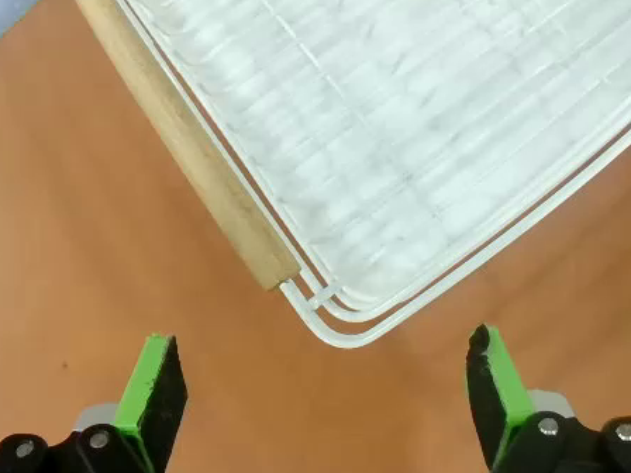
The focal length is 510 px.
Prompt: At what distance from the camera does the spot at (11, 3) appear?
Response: Around 112.1 cm.

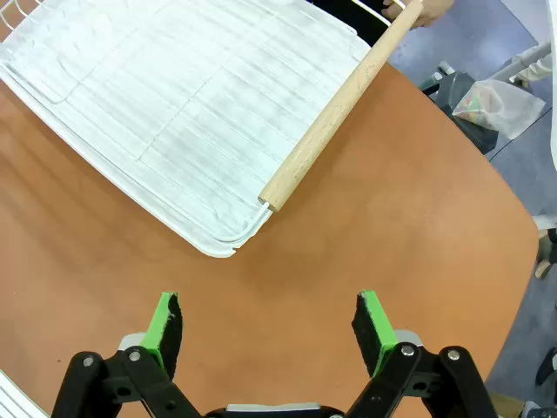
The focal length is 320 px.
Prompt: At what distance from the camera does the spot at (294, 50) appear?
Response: Around 32.4 cm.

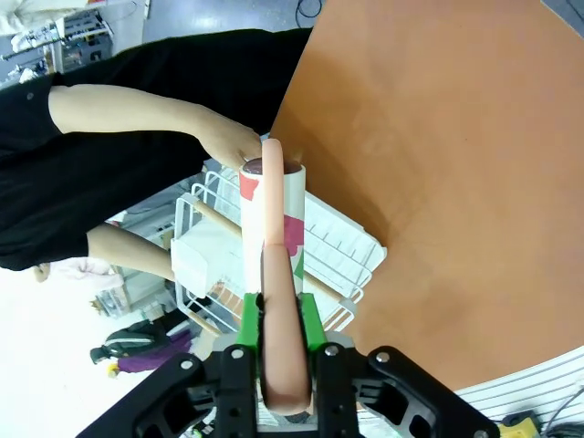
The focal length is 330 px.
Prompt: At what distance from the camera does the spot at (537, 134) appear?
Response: Around 27.4 cm.

